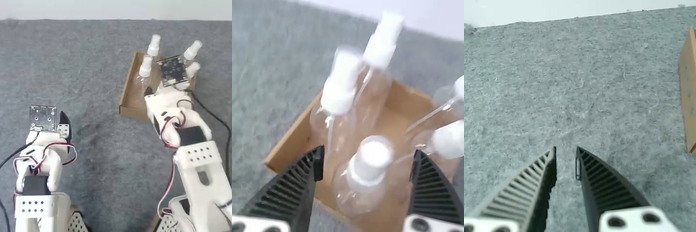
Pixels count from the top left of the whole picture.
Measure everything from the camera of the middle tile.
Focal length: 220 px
**Question:** Depth reading at the cardboard box seen at (287, 145)? Reply in plain English.
**Answer:** Seen from the camera, the cardboard box seen at (287, 145) lies at a depth of 23.9 centimeters.

**Question:** Quick one: the point at (406, 122) or the point at (270, 27), which is farther out from the camera? Reply in plain English.
**Answer:** Of the point at (270, 27) and the point at (406, 122), the one sitting further away is the point at (270, 27).

**Question:** Along the viewing direction, how far away is the point at (443, 185)? Reply in plain English.
**Answer:** Looking through the camera, the point at (443, 185) is about 9.6 centimeters away.

